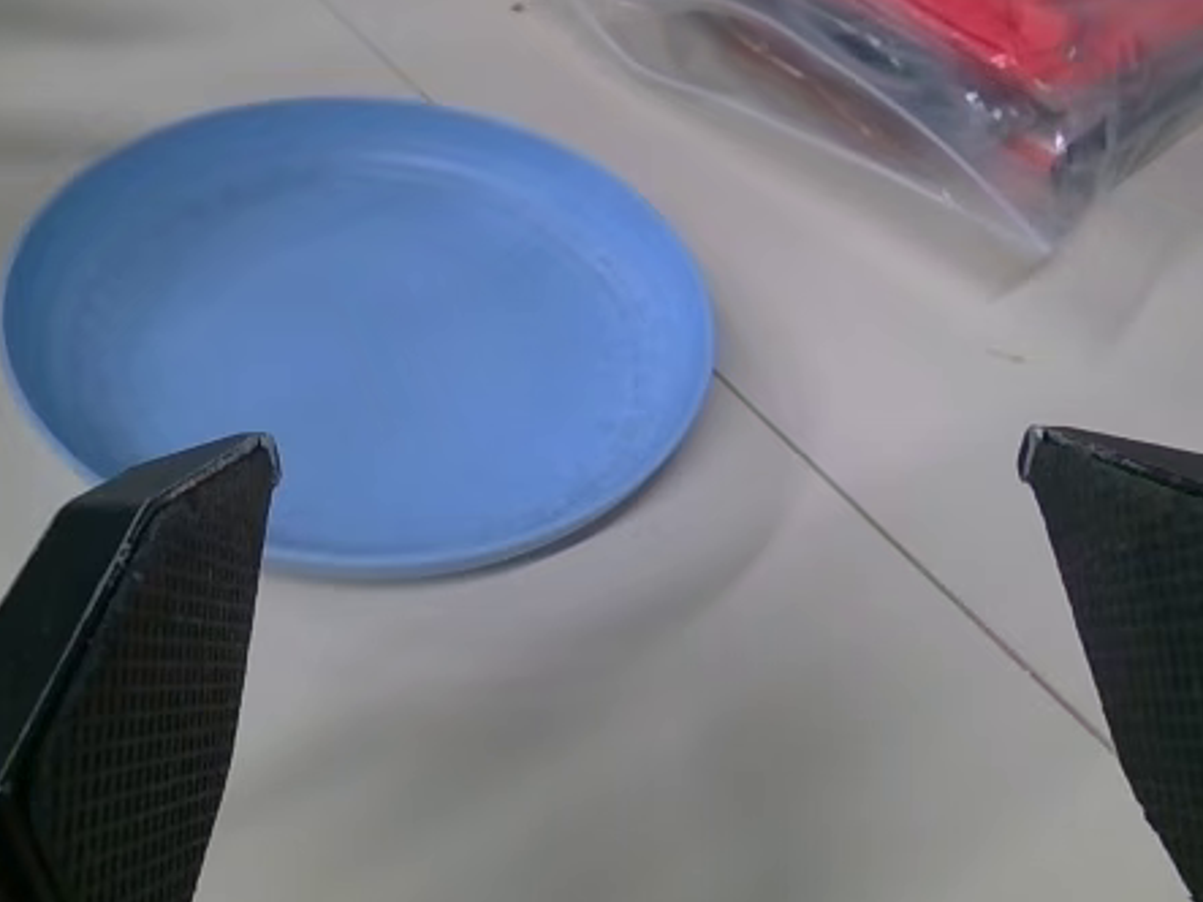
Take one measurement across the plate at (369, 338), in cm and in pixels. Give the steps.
True size ≈ 19.3 cm
Edge pixels: (1, 338), (712, 338)
Apparent size = 712 - 1 = 711 px
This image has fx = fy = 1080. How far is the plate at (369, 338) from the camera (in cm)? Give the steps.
Depth = focal length · true size / apparent size = 1080 · 19.3 / 711 = 29.3 cm
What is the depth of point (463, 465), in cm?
27.9
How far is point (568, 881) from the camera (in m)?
0.208
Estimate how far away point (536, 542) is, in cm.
24.9
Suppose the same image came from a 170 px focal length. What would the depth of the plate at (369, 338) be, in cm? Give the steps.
Depth = focal length · true size / apparent size = 170 · 19.3 / 711 = 4.6 cm
